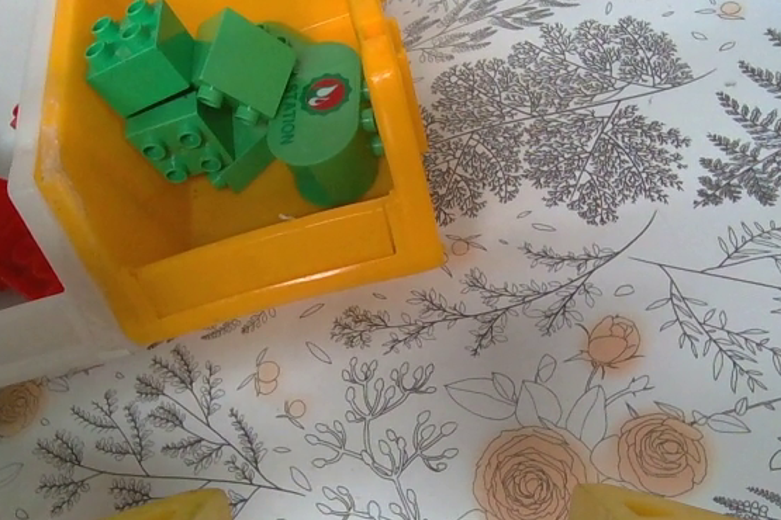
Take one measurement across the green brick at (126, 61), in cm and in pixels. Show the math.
Real size ≈ 4.1 cm
Opposite edges: (88, 80), (188, 32)
Size in pixels = √((188 − 88)² + (80 − 32)²) = 111 px
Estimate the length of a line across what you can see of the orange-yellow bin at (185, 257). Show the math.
Real size ≈ 12.3 cm
Opposite edges: (35, 171), (411, 83)
Size in pixels = √((411 − 35)² + (171 − 83)²) = 386 px
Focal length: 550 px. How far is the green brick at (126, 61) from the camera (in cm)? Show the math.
Distance from the camera = focal length × real size / size in pixels = 550 × 4.1 / 111 = 20.3 cm
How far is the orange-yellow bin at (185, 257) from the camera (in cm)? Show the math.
Distance from the camera = focal length × real size / size in pixels = 550 × 12.3 / 386 = 17.5 cm
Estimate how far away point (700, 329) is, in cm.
18.6
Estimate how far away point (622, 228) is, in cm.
20.7
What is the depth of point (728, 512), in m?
0.164
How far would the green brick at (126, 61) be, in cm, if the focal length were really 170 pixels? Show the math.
Distance from the camera = focal length × real size / size in pixels = 170 × 4.1 / 111 = 6.3 cm
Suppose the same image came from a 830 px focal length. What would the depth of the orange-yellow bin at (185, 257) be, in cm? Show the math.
Distance from the camera = focal length × real size / size in pixels = 830 × 12.3 / 386 = 26.4 cm
